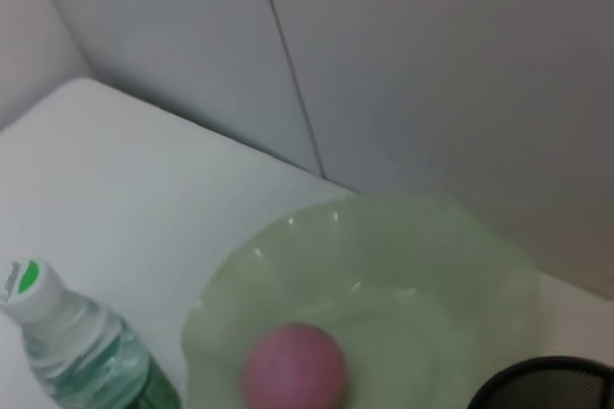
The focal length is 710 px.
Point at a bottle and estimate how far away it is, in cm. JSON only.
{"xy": [91, 363], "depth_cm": 38.1}
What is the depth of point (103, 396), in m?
0.39
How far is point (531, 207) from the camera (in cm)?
43.1
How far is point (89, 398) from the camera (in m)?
0.39
